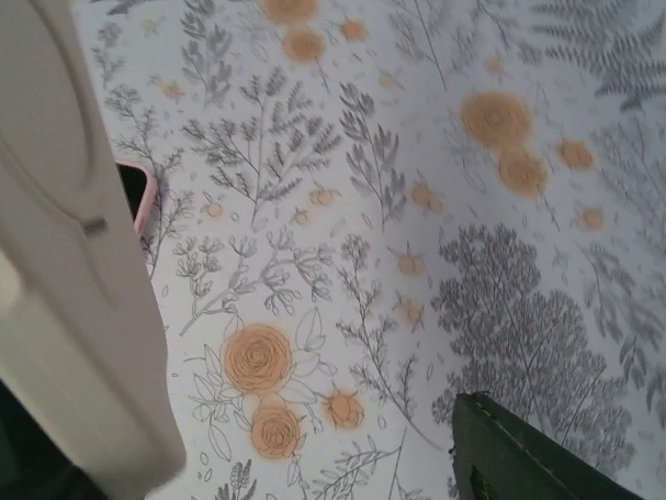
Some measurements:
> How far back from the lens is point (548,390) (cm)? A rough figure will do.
27 cm
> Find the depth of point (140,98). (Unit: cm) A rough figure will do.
32 cm
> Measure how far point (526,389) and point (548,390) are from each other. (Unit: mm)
12 mm
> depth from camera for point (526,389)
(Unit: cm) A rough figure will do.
27 cm
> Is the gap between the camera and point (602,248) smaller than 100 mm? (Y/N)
N
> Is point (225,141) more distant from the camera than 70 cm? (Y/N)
N
